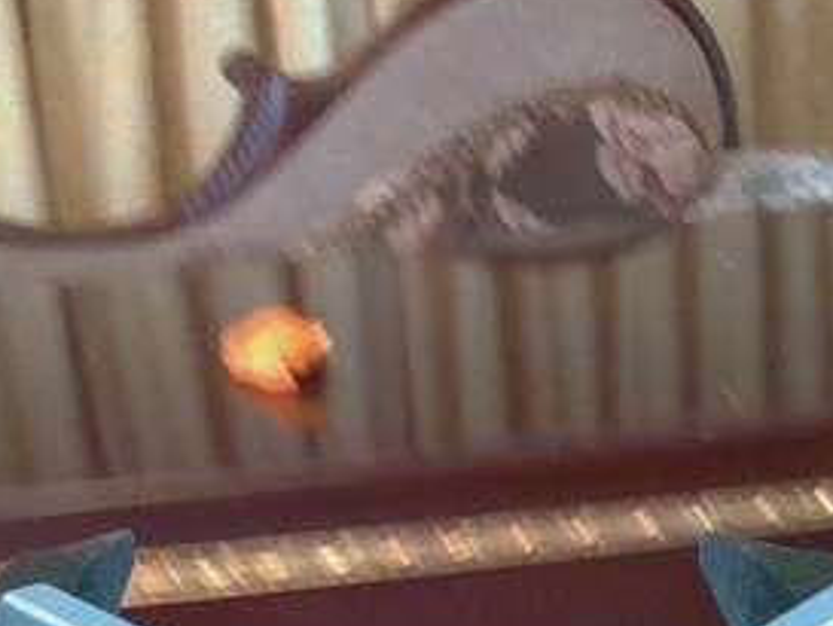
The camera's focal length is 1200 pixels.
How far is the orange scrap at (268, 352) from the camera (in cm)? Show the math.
Real size ≈ 5.2 cm
Edges: (221, 352), (331, 352)
Apparent size = 331 - 221 = 110 px
Distance from the camera = focal length · real size / apparent size = 1200 · 5.2 / 110 = 56.7 cm
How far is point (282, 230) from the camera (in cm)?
194.0
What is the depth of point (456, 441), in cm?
43.1
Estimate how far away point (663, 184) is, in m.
1.734
